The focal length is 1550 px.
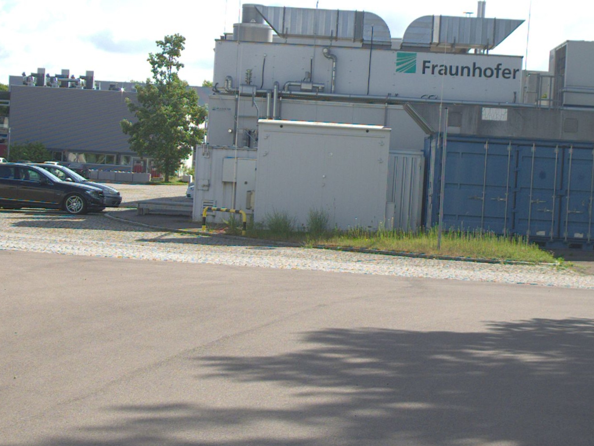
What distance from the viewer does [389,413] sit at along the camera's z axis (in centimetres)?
967

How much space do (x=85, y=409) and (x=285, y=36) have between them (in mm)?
40684

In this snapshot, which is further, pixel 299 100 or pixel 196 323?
pixel 299 100

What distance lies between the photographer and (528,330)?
15.2 meters

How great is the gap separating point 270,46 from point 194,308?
28.8 m

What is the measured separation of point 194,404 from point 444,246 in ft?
75.8

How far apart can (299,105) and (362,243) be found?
33.8 ft

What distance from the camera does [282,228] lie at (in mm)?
35388

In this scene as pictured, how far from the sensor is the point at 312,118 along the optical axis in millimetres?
42874

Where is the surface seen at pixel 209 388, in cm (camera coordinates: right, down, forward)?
(-57, 107, 1014)

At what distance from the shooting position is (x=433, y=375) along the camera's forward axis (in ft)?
37.7

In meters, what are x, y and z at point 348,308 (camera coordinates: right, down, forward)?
(0.53, 0.87, 15.90)

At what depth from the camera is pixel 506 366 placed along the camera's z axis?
1225cm

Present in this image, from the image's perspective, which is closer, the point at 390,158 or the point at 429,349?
the point at 429,349

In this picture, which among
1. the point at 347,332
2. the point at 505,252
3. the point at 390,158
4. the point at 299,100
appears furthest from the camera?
the point at 299,100

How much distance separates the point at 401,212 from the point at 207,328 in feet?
76.3

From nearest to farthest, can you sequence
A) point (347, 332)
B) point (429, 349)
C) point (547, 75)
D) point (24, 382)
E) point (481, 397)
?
point (24, 382), point (481, 397), point (429, 349), point (347, 332), point (547, 75)

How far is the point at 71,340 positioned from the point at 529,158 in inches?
1017

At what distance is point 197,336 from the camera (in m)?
12.9

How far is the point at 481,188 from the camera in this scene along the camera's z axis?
37.0 m

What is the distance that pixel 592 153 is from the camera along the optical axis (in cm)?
3682

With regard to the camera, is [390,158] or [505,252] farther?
[390,158]

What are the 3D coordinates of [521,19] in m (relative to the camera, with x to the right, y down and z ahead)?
(6.24, -5.61, 43.25)
